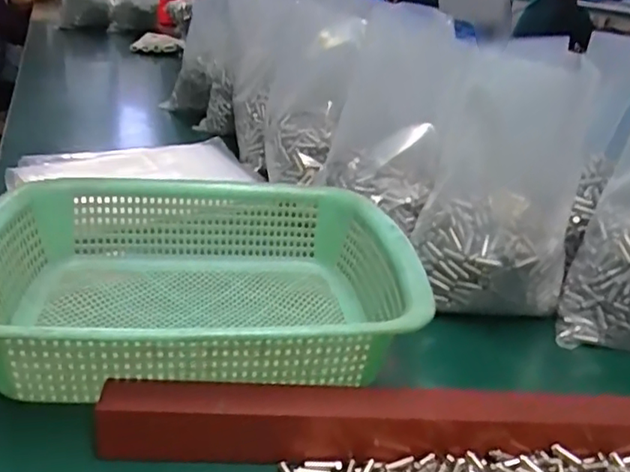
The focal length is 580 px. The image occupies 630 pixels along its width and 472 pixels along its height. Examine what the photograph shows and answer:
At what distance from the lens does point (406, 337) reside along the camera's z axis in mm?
498

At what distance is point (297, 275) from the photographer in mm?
511

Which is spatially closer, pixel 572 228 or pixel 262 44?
pixel 572 228

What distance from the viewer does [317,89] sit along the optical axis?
62.1 centimetres

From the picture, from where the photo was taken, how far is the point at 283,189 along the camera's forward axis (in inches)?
19.73

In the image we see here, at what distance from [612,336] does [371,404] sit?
255 millimetres

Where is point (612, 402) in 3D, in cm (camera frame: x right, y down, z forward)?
(18.4, 10.3, 36.4)

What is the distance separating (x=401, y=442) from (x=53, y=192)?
318 millimetres

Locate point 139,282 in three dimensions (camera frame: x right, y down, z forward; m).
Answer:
(-0.146, 0.039, 0.481)

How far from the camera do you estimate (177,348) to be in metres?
0.319

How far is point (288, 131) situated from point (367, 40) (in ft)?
0.555

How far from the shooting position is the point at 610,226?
1.558ft

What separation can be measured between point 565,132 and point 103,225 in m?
0.397

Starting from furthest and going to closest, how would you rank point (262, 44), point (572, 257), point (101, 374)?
point (262, 44), point (572, 257), point (101, 374)

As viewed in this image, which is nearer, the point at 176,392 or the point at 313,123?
the point at 176,392

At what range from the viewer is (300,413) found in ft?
1.067

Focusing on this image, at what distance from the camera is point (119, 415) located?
30.7cm

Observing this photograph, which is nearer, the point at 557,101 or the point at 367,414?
the point at 367,414

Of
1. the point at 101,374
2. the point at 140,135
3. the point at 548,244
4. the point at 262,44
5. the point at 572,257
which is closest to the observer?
the point at 101,374

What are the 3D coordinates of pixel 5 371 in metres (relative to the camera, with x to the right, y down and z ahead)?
(-0.170, 0.075, 0.314)

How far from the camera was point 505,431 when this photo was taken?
347 millimetres

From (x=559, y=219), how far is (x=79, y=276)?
0.389 m

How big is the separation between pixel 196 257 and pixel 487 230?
0.804ft
